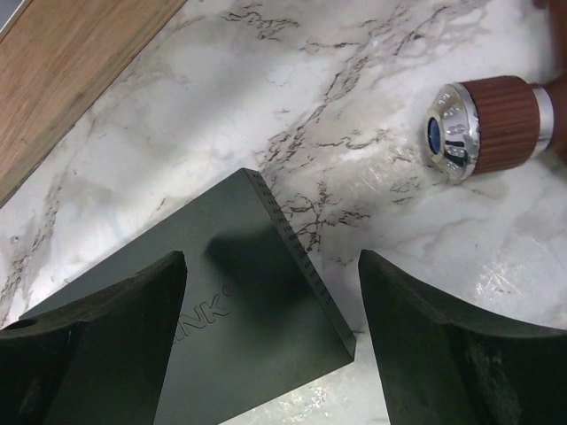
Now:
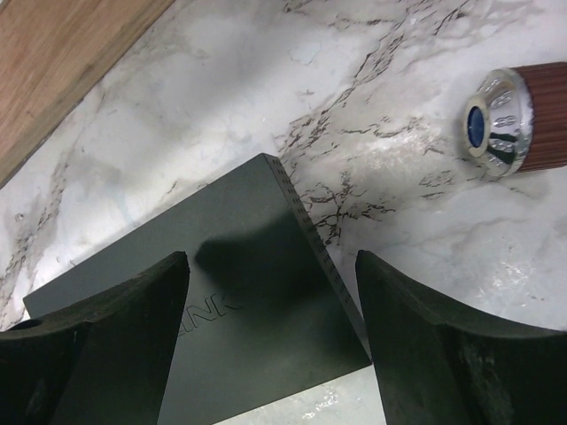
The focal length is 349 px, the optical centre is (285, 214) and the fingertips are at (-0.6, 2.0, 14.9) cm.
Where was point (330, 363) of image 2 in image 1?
[314, 363]
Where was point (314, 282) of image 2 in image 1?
[296, 286]
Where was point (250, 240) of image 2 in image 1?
[235, 248]
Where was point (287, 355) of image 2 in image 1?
[274, 357]
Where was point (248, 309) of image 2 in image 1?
[236, 315]
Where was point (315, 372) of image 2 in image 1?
[301, 372]
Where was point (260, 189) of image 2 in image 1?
[242, 201]
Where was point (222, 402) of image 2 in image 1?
[215, 406]
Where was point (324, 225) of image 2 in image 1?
[305, 233]
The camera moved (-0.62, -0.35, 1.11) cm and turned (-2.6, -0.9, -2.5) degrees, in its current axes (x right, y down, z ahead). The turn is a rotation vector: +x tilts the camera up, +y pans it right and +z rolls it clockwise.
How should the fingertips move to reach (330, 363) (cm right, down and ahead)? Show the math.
In image 1: (314, 363)
Lens distortion: small
With the camera's turn undone = (314, 363) rotated by (2.6, 0.9, 2.5) degrees = (313, 346)
Parallax in x = 313 - 330 = -17 px
Pixels from centre = 313 - 285 = 28 px
Depth = (focal length * move right - pixels from centre * move ahead) / parallax = (349 * (-0.62) - 28 * 1.11) / (-17) = (-216.38 - 31.08) / (-17) = -247.46 / (-17) = 14.6 cm
Right of the camera = (x - centre x) * depth / focal length = (330 - 285) * 14.6 / 349 = 1.9 cm
Down from the camera = (y - centre y) * depth / focal length = (363 - 214) * 14.6 / 349 = 6.2 cm
From the fingertips = (right, down, depth) - fingertips = (1.9, 6.2, 14.6) - (-0.6, 2.0, 14.9) = (2.5, 4.2, -0.3) cm
Is that point where the fingertips would close? no
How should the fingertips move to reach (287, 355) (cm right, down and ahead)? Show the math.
In image 1: (274, 357)
Lens distortion: small
With the camera's turn undone = (274, 357) rotated by (2.6, 0.9, 2.5) degrees = (274, 338)
Parallax in y = 338 - 355 = -17 px
Pixels from centre = 338 - 214 = 124 px
Depth = (focal length * move down - pixels from centre * move ahead) / parallax = (349 * (-0.35) - 124 * 1.11) / (-17) = (-122.15 - 137.64) / (-17) = -259.79 / (-17) = 15.3 cm
Right of the camera = (x - centre x) * depth / focal length = (287 - 285) * 15.3 / 349 = 0.1 cm
Down from the camera = (y - centre y) * depth / focal length = (355 - 214) * 15.3 / 349 = 6.2 cm
From the fingertips = (right, down, depth) - fingertips = (0.1, 6.2, 15.3) - (-0.6, 2.0, 14.9) = (0.7, 4.2, 0.4) cm
Is that point where the fingertips would close? no
